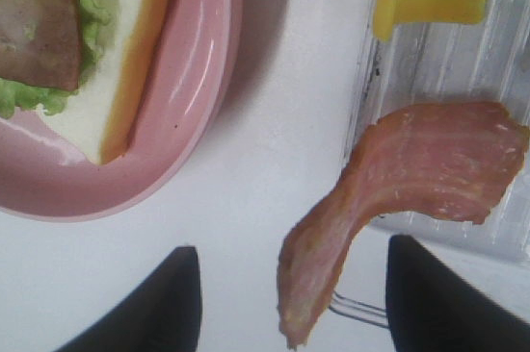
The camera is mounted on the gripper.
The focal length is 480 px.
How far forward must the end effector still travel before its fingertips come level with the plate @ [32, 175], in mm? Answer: 119 mm
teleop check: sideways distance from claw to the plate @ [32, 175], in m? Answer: 0.121 m to the left
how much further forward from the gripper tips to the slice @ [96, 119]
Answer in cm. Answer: 9.5 cm
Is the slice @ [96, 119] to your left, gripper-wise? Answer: yes
